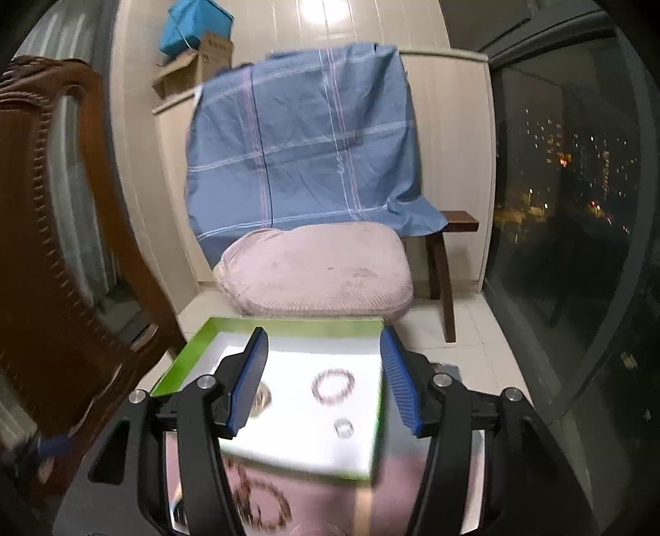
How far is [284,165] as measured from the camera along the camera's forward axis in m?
0.92

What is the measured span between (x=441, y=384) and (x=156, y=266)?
137.2cm

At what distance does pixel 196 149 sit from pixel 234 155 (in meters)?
0.18

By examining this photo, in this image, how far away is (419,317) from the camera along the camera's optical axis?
3.429 feet

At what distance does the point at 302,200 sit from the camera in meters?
0.95

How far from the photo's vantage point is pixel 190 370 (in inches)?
12.59

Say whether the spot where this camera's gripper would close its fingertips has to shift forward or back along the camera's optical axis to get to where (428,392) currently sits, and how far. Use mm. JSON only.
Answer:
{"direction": "back", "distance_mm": 57}

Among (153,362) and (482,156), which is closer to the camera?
(153,362)

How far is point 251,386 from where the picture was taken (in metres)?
0.09

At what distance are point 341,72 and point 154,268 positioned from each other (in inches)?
49.43

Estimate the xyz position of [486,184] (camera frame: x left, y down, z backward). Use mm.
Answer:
(-664, -348, -860)

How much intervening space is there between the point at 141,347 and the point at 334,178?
842 mm

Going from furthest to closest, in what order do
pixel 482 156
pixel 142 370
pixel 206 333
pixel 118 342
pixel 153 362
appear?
pixel 482 156 → pixel 206 333 → pixel 153 362 → pixel 142 370 → pixel 118 342

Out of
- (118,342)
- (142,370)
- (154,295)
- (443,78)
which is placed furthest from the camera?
(443,78)

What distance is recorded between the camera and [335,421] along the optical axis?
26.5 centimetres

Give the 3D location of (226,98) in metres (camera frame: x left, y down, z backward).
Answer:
(0.411, -0.705, -0.819)

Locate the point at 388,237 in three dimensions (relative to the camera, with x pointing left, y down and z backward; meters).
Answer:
(-0.145, -0.073, -0.577)

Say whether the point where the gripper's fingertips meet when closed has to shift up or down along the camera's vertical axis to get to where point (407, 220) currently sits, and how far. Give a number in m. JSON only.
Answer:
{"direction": "up", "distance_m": 0.192}

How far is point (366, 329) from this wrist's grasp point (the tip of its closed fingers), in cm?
21.1

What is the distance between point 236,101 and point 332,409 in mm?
1074

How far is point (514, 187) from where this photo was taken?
762 mm

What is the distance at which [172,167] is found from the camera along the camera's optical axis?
1.06 metres

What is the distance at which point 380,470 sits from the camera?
0.20 meters

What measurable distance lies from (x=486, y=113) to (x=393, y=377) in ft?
3.61

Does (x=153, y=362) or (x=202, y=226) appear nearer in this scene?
(x=153, y=362)

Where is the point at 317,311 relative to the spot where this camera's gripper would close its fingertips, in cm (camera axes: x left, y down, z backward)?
(1.3, 2.7, -24.2)

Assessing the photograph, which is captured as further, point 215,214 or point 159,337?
point 215,214
